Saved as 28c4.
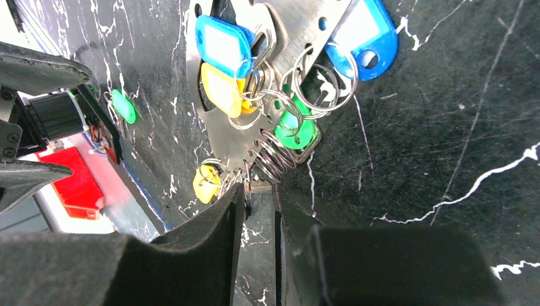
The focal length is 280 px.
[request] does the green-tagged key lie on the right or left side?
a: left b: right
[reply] a: left
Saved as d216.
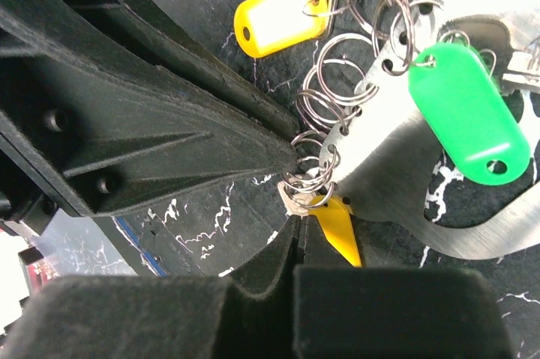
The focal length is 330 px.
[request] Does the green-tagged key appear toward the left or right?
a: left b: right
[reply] b: right
